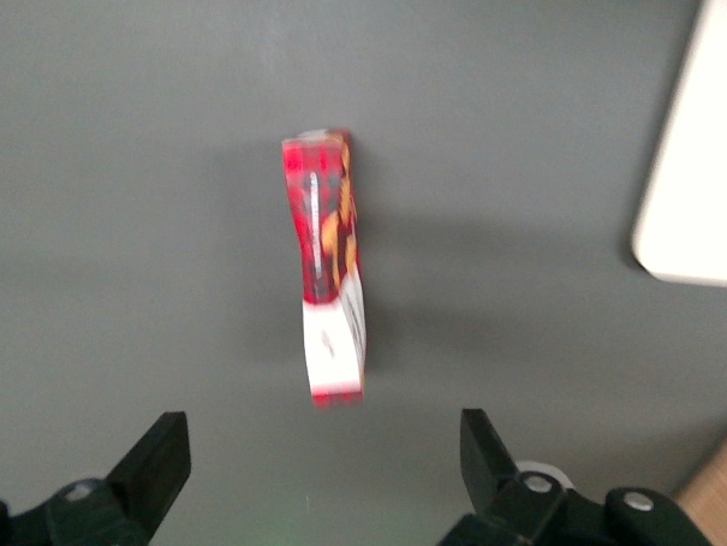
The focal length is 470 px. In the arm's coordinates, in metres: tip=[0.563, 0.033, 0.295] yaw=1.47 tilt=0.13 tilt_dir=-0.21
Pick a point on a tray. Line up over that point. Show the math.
Tray: at (695, 160)
Spot straight below the gripper: (342, 247)
Gap right in the picture ≈ 0.312 m
Gap up in the picture ≈ 0.064 m
Picture right, in the arm's axes = (cos(yaw), sin(yaw)) = (cos(1.47), sin(1.47)) = (0.101, 0.995)
Picture up, in the arm's axes = (-sin(yaw), cos(yaw)) = (-0.995, 0.101)
Move = gap right · picture right + gap up · picture up = 0.312 · (0.101, 0.995) + 0.064 · (-0.995, 0.101) = (-0.032, 0.317) m
New position = tip + move = (0.563, 0.033) + (-0.032, 0.317) = (0.531, 0.350) m
Length of the move = √((-0.032)² + 0.317²) = 0.319 m
Already lined up (within 0.02 m)? 0.319 ≥ 0.02, so no
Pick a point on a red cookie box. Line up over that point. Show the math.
Red cookie box: at (326, 269)
Spot straight below the gripper: (342, 247)
Gap right in the picture ≈ -0.013 m
Gap up in the picture ≈ -0.013 m
Picture right, in the arm's axes = (cos(yaw), sin(yaw)) = (cos(1.47), sin(1.47)) = (0.101, 0.995)
Picture up, in the arm's axes = (-sin(yaw), cos(yaw)) = (-0.995, 0.101)
Move = gap right · picture right + gap up · picture up = -0.013 · (0.101, 0.995) + (-0.013) · (-0.995, 0.101) = (0.012, -0.014) m
New position = tip + move = (0.563, 0.033) + (0.012, -0.014) = (0.575, 0.019) m
Length of the move = √(0.012² + (-0.014)²) = 0.018 m
Already lined up (within 0.02 m)? 0.018 < 0.02, so yes
